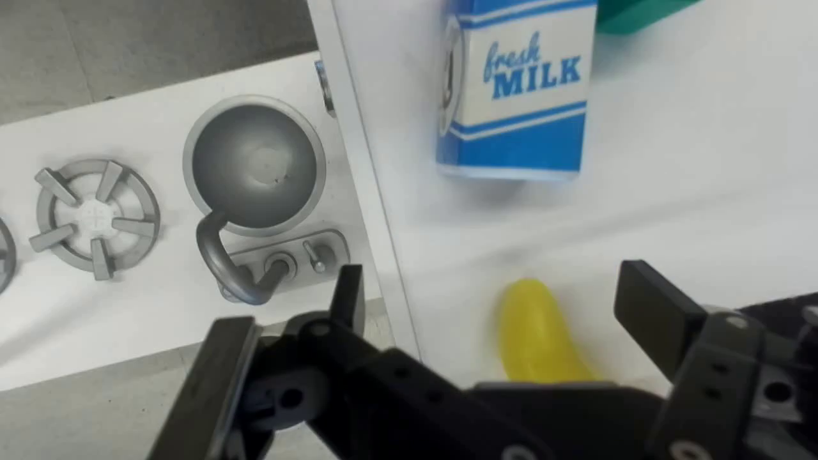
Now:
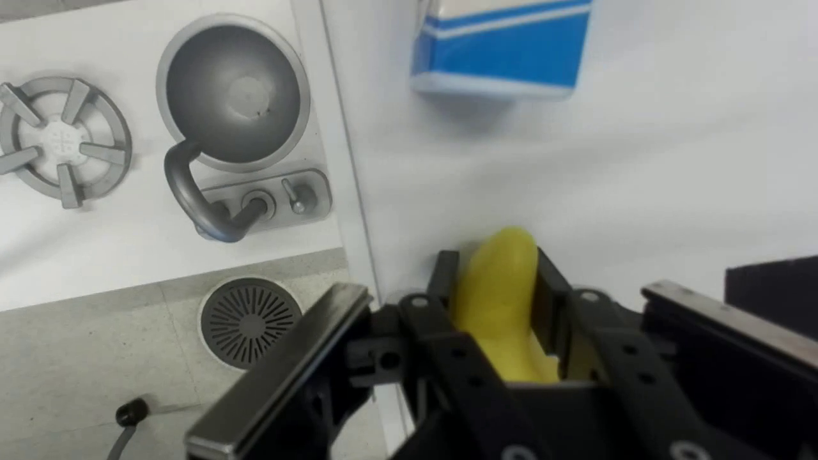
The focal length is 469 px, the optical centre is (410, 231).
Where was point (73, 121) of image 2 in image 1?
[106, 199]
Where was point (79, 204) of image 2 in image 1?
[110, 276]
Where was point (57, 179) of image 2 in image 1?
[90, 253]
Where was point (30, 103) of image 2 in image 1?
[67, 185]
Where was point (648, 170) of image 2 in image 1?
[648, 227]
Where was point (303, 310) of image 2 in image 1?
hidden
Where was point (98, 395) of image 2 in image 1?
out of view
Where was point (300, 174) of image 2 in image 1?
[319, 235]
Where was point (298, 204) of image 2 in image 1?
[319, 264]
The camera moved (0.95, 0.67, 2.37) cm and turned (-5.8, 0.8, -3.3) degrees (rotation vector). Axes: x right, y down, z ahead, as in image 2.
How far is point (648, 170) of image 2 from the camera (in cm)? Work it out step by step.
Same point in image 1: (648, 227)
Lens distortion: small
With the camera's turn undone = (648, 227) rotated by (5.8, -0.8, 3.3) degrees = (642, 193)
Disparity in y = 193 - 170 = 23 px
Pixels from centre = 193 - 231 = -38 px
Depth = (focal length * move down - pixels from centre * move ahead) / disparity = (469 * 0.67 - (-38) * 2.37) / 23 = (314.23 - (-90.06)) / 23 = 404.29 / 23 = 17.6 cm
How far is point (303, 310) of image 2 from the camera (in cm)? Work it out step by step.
Same point in image 1: hidden, so can't triangulate
Depth by eye: about 103.7 cm
